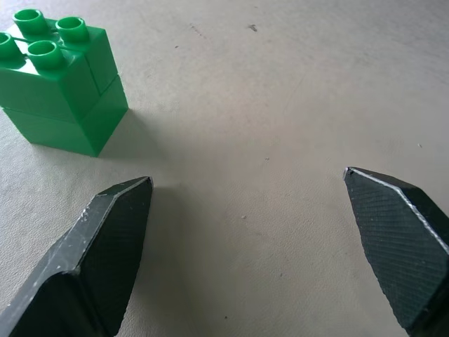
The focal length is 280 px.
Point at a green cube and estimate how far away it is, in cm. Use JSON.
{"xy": [57, 80], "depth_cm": 8.5}
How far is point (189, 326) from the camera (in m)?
0.079
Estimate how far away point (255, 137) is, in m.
0.123
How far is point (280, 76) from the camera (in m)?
0.151
